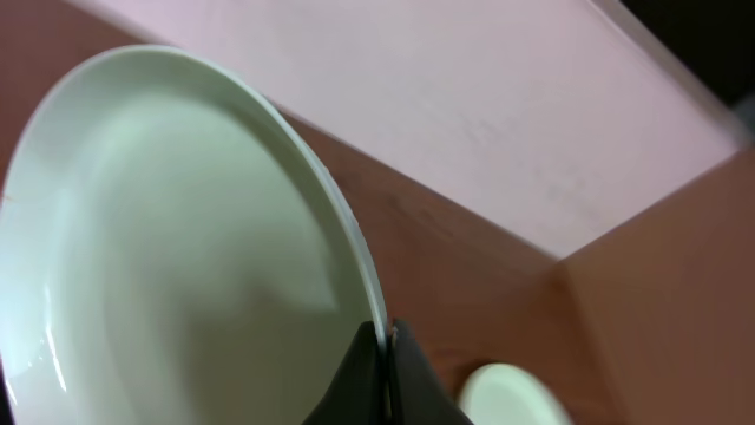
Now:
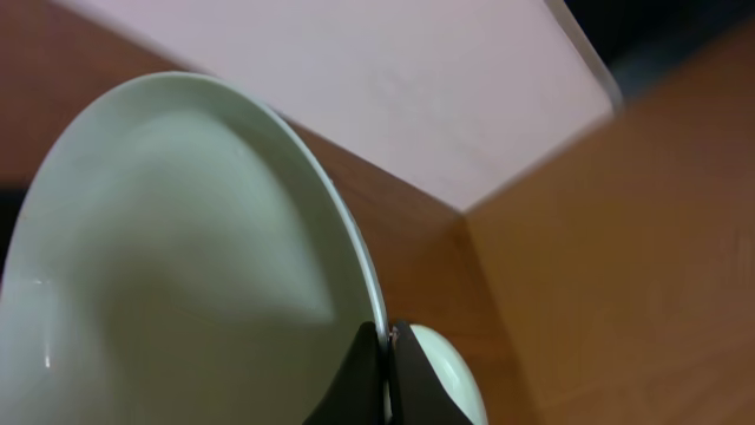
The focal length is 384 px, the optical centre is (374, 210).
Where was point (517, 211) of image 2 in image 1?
[624, 260]
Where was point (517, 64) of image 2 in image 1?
[615, 109]
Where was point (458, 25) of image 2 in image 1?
[551, 77]
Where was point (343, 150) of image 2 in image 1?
[440, 195]
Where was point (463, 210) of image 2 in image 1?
[562, 257]
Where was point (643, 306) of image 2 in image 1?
out of view
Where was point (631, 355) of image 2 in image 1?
out of view
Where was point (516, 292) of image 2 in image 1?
[625, 347]
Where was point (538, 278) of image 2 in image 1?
[652, 333]
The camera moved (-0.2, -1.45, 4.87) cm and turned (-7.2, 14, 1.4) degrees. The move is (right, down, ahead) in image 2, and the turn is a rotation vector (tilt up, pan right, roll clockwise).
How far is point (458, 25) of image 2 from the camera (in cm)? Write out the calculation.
Match in image 1: (551, 77)
Lens distortion: small
With the camera's turn undone = (551, 77) rotated by (7.2, -14, -1.4) degrees = (449, 30)
Shift in x = 449 − 458 = -9 px, too small to triangulate
Depth ≈ 53.0 cm
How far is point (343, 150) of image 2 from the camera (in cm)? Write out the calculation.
Match in image 1: (440, 195)
Lens distortion: small
With the camera's turn undone = (440, 195) rotated by (7.2, -14, -1.4) degrees = (345, 146)
Shift in y = 146 − 150 = -4 px, too small to triangulate
Depth ≈ 66.8 cm
